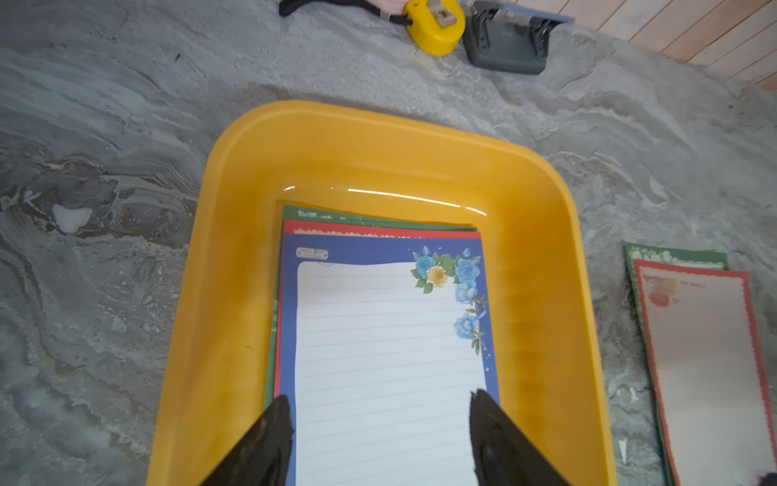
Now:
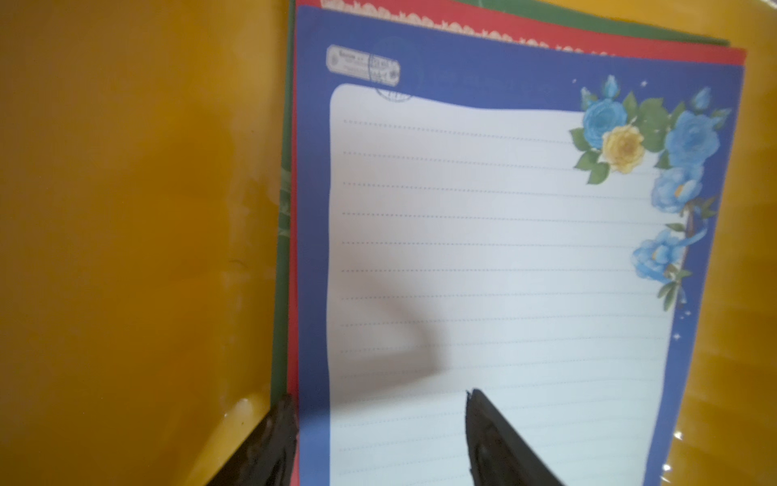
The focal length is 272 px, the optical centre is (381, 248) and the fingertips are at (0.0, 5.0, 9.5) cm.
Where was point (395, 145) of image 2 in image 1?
[327, 284]
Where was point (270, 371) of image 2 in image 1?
[264, 403]
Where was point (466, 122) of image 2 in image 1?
[360, 271]
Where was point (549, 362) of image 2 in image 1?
[420, 391]
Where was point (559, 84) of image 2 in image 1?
[402, 251]
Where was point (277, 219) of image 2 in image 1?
[271, 323]
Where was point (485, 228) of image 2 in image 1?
[375, 319]
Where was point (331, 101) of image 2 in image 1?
[298, 269]
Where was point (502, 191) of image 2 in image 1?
[382, 300]
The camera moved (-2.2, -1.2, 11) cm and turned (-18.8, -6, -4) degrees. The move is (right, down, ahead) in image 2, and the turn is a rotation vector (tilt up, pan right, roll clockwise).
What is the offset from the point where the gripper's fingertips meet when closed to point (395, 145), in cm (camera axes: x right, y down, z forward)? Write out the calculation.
Same point in image 1: (327, 284)
Lens distortion: small, but non-square pixels can throw off triangulation
Depth ≈ 9.0 cm
Right of the camera ≈ 0.4 cm
Down from the camera ≈ -3.2 cm
From the fingertips = (right, down, depth) - fingertips = (0.4, -3.2, 9.0) - (0.0, 5.0, 9.5) = (0.4, -8.2, -0.5) cm
Between the fingers? no
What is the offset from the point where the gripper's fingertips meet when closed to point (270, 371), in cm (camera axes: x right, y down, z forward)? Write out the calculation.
Same point in image 1: (264, 403)
Lens distortion: small, but non-square pixels can throw off triangulation
Depth ≈ 9.8 cm
Right of the camera ≈ -4.0 cm
Down from the camera ≈ 4.1 cm
From the fingertips = (right, down, depth) - fingertips = (-4.0, 4.1, 9.8) - (0.0, 5.0, 9.5) = (-4.0, -0.9, 0.3) cm
Between the fingers? maybe
